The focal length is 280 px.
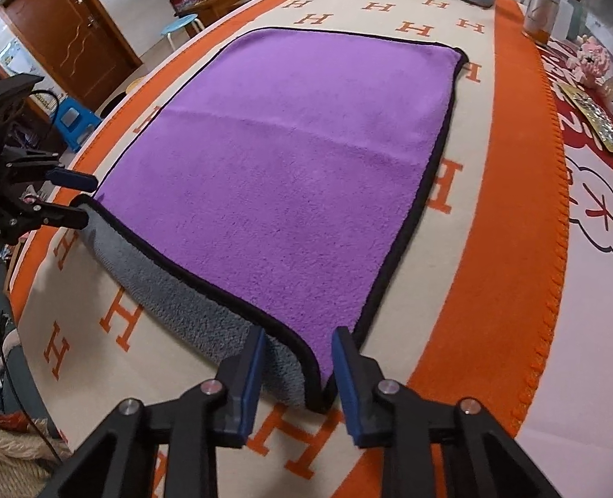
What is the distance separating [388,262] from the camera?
5.83 inches

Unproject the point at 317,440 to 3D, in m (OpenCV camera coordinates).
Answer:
(0.007, 0.100, 0.121)

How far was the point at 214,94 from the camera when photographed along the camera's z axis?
247 mm

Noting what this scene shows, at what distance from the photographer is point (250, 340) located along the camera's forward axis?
103 mm

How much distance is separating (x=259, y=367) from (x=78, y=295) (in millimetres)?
216

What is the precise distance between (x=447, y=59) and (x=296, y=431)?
13.21 inches

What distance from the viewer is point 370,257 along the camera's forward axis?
15.1 centimetres

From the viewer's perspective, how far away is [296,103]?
0.21m

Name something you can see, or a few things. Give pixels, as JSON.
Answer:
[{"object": "jar", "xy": [540, 13]}]

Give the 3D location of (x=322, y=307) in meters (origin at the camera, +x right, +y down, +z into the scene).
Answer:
(0.009, 0.031, 0.145)

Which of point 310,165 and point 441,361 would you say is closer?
point 441,361

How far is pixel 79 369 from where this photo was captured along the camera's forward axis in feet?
0.53

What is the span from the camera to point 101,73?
6.514 feet

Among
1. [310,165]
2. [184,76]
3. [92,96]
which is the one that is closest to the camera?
[310,165]

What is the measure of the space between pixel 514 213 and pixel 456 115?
0.10 meters

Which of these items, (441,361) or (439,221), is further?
(439,221)

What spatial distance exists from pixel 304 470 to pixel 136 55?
378.7 centimetres

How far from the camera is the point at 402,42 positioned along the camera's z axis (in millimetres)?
232
